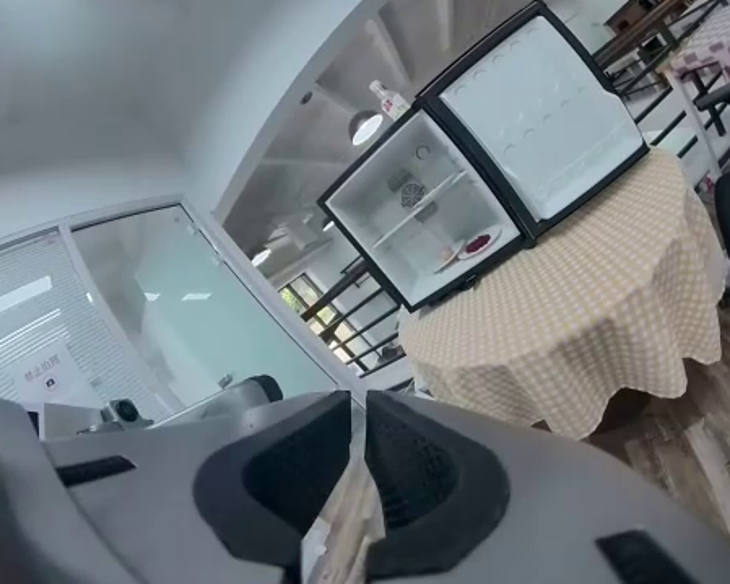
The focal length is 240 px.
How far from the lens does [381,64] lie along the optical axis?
3.147 metres

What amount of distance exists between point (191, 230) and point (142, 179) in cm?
60.6

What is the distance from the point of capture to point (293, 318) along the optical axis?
1.839 metres

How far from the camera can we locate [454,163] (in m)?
0.727

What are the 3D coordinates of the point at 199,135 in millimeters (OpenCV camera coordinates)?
(-1389, -1294, 1583)

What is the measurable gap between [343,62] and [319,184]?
2.122 meters

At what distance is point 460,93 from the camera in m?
0.446

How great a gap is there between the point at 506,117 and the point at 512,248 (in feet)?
1.107

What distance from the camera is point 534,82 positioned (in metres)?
0.380

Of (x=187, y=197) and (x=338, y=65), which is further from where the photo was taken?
(x=338, y=65)

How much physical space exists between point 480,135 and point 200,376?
73.05 inches

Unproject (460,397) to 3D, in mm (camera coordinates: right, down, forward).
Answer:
(222, 247, 530)

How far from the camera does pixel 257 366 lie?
164.6cm

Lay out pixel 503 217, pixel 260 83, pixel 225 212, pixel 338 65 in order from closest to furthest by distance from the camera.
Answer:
pixel 503 217, pixel 260 83, pixel 225 212, pixel 338 65

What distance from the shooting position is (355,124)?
2.644 meters

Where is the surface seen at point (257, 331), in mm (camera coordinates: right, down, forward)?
(-804, 299, 1747)

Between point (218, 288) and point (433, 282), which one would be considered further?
point (218, 288)

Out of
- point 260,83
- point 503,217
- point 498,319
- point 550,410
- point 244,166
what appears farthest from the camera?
point 244,166

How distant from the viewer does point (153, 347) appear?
1261 millimetres

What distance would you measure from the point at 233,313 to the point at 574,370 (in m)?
1.896

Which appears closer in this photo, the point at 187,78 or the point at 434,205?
the point at 434,205

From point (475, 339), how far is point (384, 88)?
0.814 m

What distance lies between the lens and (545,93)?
38.3 centimetres
